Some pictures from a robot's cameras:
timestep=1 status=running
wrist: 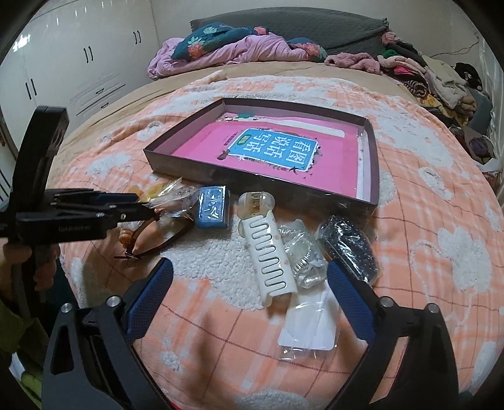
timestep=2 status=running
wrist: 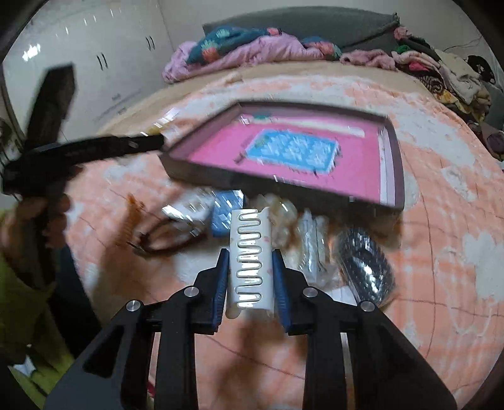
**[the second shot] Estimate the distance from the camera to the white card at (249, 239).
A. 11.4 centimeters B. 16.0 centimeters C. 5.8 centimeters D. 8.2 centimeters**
A

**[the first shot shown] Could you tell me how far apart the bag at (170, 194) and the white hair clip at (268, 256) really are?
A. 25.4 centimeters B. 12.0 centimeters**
B

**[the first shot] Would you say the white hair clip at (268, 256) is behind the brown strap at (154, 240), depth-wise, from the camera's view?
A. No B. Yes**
A

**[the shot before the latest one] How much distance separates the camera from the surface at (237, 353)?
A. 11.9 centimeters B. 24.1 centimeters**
A

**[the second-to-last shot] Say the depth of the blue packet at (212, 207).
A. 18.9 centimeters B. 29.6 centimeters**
A

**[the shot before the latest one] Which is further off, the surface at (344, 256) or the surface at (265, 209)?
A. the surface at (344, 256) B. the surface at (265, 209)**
B

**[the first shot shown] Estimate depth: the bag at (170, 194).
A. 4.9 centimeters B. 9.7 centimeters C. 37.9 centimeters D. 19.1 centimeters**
D

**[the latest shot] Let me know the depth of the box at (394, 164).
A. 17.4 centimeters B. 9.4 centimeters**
A

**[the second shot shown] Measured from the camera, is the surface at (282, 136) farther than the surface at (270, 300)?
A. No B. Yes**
B

